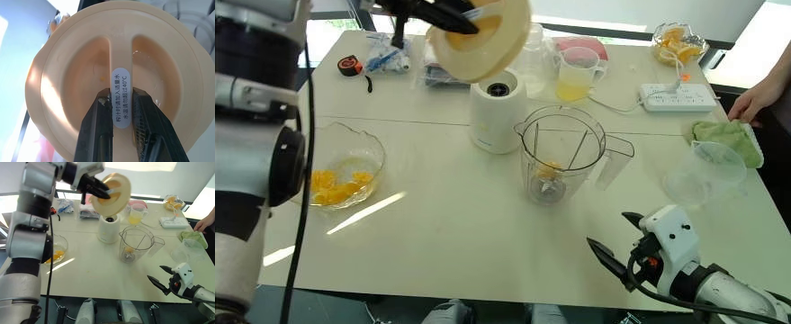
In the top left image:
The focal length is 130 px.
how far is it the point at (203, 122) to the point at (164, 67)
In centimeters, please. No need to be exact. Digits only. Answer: 5
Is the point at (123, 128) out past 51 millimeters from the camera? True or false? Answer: true
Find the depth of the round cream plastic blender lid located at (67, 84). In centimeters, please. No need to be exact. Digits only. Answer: 10
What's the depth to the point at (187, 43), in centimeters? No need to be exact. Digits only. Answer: 10
